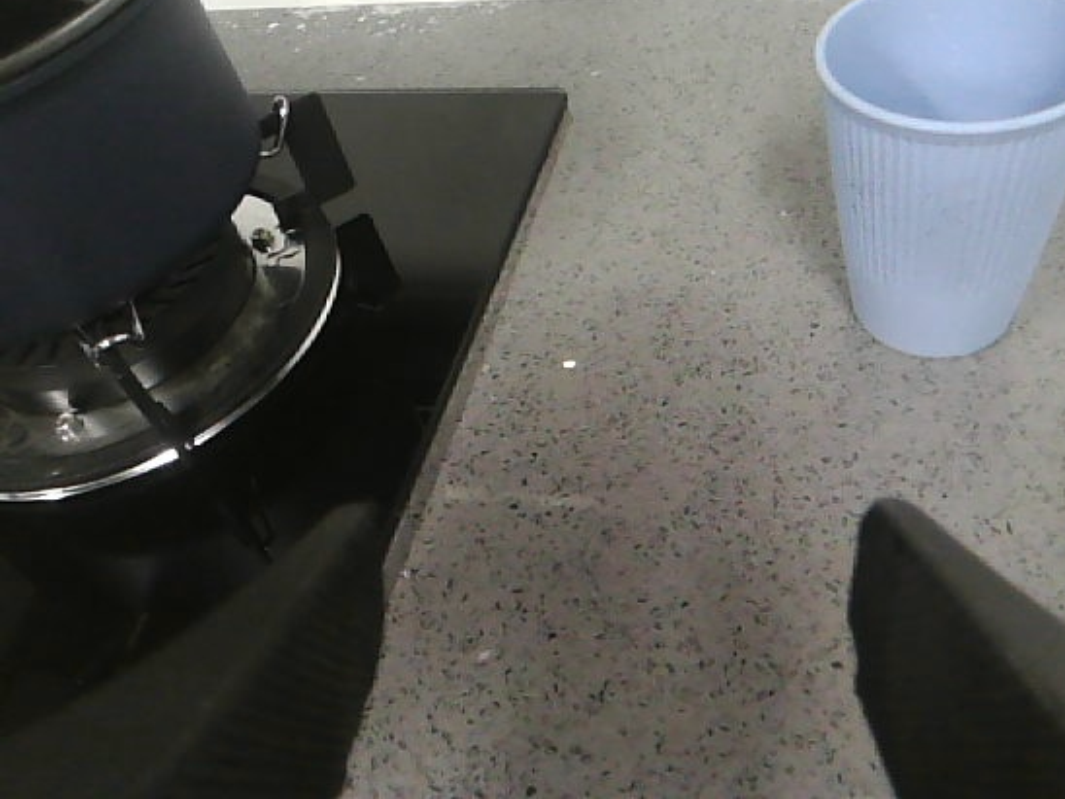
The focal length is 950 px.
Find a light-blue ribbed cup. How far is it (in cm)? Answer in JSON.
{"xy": [964, 80], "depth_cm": 29.4}
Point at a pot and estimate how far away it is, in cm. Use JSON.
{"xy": [127, 119], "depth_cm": 28.4}
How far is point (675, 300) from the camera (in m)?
0.37
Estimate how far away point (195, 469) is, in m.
0.34
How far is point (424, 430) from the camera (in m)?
0.33
